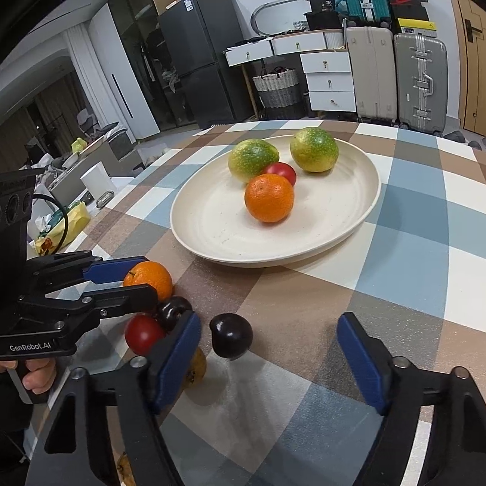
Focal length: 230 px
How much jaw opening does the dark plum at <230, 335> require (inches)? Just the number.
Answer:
1.0
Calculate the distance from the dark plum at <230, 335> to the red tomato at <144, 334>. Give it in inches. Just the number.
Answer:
2.2
